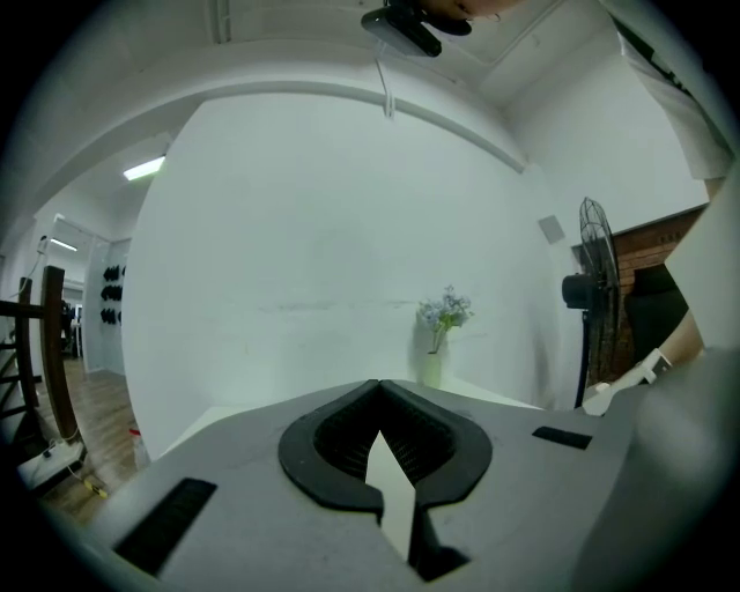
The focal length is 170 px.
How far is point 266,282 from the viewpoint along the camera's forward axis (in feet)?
1.467

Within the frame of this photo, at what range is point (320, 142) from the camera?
0.542m

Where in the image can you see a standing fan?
(590, 289)

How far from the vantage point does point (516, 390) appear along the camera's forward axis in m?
0.708

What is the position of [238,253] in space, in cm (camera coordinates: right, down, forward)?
(-39.1, -12.0, 42.9)

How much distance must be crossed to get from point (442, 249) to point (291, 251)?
0.533 meters

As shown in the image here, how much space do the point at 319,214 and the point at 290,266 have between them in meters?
0.191

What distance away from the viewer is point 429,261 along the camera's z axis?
61.4cm

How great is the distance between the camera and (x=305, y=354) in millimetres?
457

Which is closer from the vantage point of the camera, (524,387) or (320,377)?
(320,377)

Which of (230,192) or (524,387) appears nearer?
(230,192)

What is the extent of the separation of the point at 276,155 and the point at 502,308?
3.730 ft

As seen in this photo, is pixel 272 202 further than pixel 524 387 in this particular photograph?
No

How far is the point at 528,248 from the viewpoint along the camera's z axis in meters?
0.875

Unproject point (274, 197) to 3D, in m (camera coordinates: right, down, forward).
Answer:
(-0.316, -0.315, 0.475)

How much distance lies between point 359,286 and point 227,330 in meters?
0.404

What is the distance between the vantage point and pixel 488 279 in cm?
70.4

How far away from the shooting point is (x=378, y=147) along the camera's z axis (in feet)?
2.020
